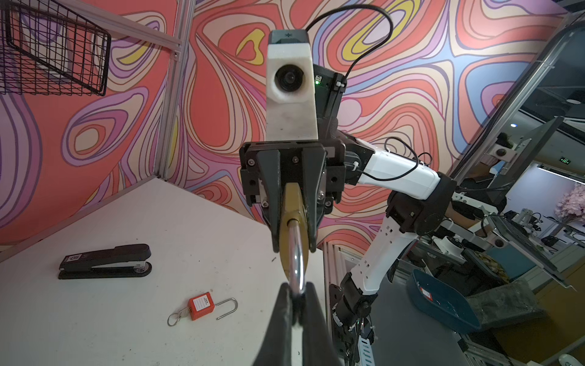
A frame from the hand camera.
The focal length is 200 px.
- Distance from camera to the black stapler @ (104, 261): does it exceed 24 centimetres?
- yep
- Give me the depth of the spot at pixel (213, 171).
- approx. 82.7 centimetres
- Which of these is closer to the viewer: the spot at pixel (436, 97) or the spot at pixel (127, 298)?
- the spot at pixel (127, 298)
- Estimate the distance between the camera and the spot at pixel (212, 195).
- approx. 86.6 centimetres
